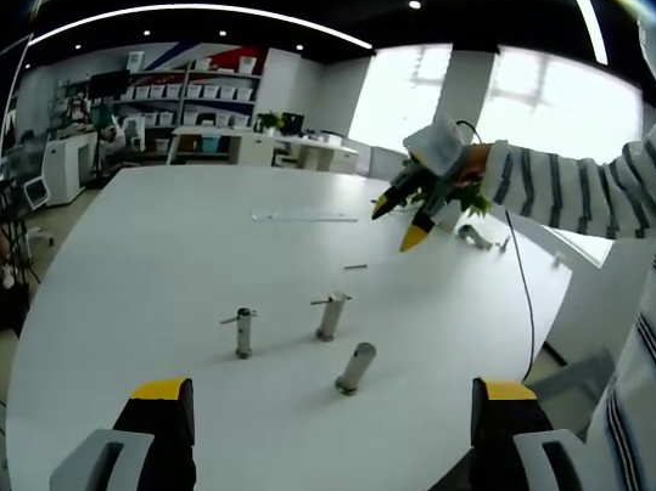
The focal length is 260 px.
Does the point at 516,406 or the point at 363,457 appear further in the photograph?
the point at 363,457

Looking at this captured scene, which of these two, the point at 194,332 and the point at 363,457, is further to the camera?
the point at 194,332

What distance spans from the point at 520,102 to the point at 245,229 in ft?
9.286

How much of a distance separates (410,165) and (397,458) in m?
0.400

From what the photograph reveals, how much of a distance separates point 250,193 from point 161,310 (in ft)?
1.682

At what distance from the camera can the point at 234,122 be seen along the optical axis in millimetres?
4330

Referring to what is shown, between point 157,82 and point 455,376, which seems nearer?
point 455,376

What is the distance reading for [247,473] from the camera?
5.45 inches

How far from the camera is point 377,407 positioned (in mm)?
227

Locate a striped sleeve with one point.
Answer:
(579, 191)

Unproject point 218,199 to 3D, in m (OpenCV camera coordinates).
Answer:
(-0.291, -0.126, 0.638)

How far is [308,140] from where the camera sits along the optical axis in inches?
129.22

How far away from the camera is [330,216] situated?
0.700m

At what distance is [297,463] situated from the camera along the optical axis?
158 mm

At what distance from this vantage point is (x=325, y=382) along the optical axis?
0.809ft

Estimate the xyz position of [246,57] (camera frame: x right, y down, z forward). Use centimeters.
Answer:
(-150.3, -356.9, 370.6)

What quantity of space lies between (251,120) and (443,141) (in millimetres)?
5076

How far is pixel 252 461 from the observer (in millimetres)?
150
